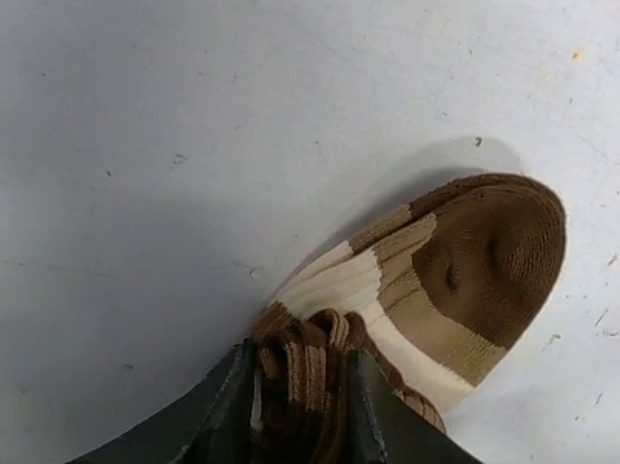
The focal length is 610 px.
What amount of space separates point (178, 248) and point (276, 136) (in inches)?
1.31

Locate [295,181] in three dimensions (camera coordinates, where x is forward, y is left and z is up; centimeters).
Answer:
(14.4, 0.3, 1.2)

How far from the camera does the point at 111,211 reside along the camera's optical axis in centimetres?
12.3

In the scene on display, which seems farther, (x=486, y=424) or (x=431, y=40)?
(x=486, y=424)

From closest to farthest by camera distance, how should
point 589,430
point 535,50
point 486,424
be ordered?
point 535,50 → point 486,424 → point 589,430

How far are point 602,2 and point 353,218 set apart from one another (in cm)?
10.1

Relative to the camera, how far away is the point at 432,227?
15.6 cm

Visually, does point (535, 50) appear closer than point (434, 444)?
No

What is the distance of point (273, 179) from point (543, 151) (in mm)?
96

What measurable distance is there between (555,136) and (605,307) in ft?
0.311

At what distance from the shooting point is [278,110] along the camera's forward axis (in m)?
0.135

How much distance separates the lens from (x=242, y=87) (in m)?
0.129

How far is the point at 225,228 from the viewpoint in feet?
0.453

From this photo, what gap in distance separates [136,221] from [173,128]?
20 millimetres

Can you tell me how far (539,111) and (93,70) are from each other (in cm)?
12.8

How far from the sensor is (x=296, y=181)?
0.472ft

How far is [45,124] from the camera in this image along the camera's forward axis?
4.39 inches

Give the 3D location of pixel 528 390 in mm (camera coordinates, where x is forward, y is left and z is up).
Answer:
(236, -88, -64)

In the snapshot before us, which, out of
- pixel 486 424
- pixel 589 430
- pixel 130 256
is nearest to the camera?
pixel 130 256

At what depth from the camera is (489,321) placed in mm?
179

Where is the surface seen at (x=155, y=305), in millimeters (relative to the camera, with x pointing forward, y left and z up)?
(135, 35, -17)

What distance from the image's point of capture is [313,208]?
0.490 ft
